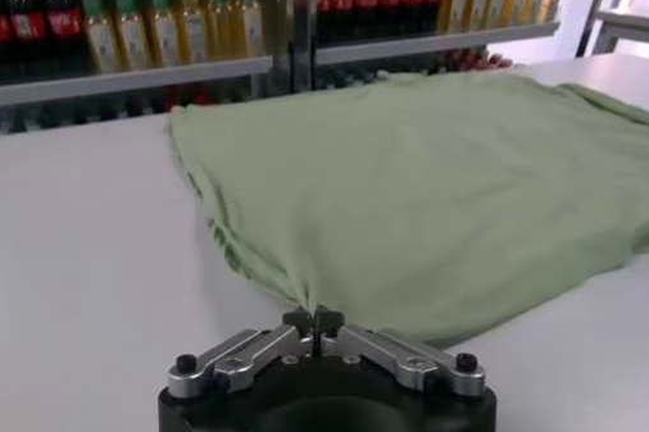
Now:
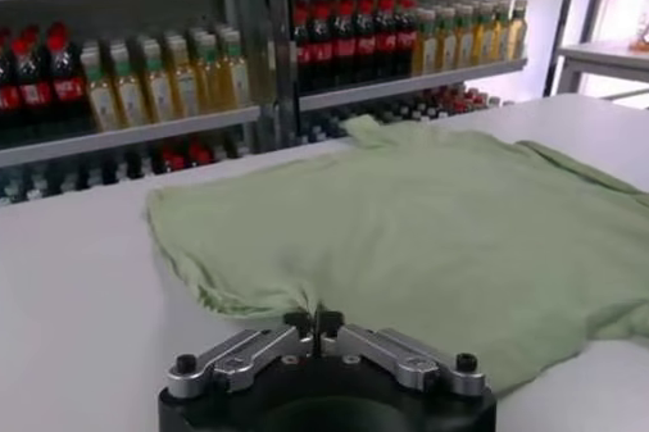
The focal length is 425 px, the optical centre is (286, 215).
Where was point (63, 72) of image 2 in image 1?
[59, 3]
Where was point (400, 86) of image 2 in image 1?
[423, 44]
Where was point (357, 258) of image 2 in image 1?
[397, 208]
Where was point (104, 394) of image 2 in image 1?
[94, 350]
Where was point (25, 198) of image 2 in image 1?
hidden
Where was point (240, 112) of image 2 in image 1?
[251, 61]
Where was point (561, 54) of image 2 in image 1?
[598, 18]
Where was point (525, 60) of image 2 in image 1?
[557, 25]
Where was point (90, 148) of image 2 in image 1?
[87, 91]
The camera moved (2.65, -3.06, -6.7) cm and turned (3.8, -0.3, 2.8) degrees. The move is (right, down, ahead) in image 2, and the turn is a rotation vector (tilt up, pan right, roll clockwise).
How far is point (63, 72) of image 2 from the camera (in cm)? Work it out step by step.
In image 1: (59, 3)
Lens distortion: small
Without the rotation = (59, 3) rotated by (-3.8, 0.3, -2.8) degrees = (59, 48)
Shift in y = 48 - 72 = -24 px
Pixels from centre = 48 - 215 = -167 px
Depth = (focal length * move down - pixels from centre * move ahead) / shift = (425 * (-3.06) - (-167) * (-6.7)) / (-24) = (-1300.5 - 1118.9) / (-24) = -2419.4 / (-24) = 100.8 cm
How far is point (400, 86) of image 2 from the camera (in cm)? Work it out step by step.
In image 1: (423, 44)
Lens distortion: small
Without the rotation = (423, 44) rotated by (-3.8, 0.3, -2.8) degrees = (414, 69)
Shift in y = 69 - 86 = -17 px
Pixels from centre = 69 - 215 = -146 px
Depth = (focal length * move down - pixels from centre * move ahead) / shift = (425 * (-3.06) - (-146) * (-6.7)) / (-17) = (-1300.5 - 978.2) / (-17) = -2278.7 / (-17) = 134.0 cm
